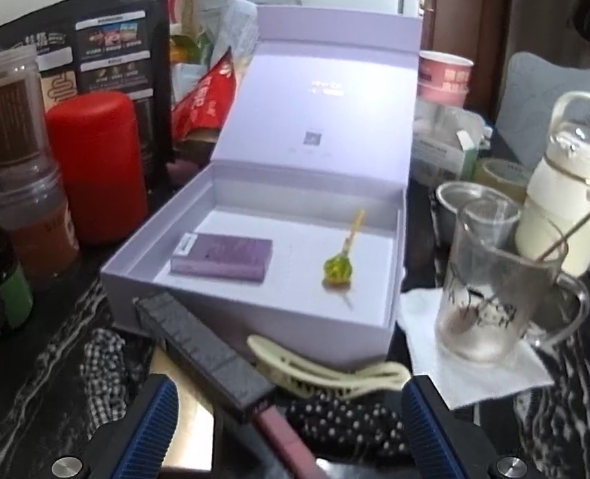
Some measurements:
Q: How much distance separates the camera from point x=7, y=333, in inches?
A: 12.2 inches
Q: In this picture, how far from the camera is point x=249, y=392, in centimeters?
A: 21.8 centimeters
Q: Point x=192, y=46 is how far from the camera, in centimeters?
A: 69.6 centimeters
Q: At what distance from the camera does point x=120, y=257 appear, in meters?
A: 0.326 meters
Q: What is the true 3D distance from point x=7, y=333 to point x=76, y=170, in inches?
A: 6.8 inches
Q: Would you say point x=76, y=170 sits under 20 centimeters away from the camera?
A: no
